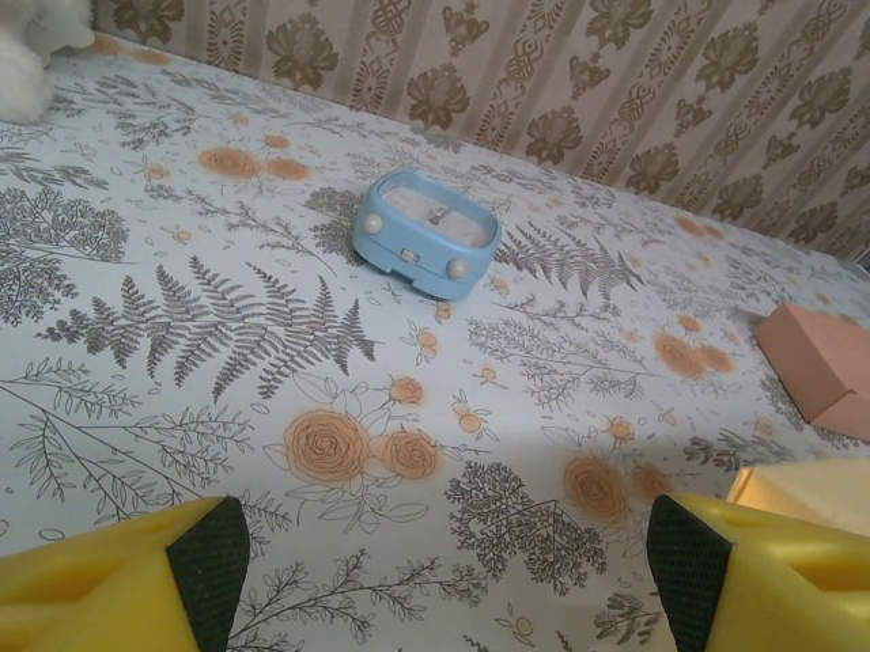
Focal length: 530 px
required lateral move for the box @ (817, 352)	Right.
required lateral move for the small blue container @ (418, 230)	Left.
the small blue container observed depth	31.5 cm.
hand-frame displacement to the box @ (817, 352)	Right 29.6 cm / down 12.7 cm / forward 29.6 cm.
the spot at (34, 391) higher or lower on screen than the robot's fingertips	Higher.
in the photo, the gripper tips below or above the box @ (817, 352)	Below.
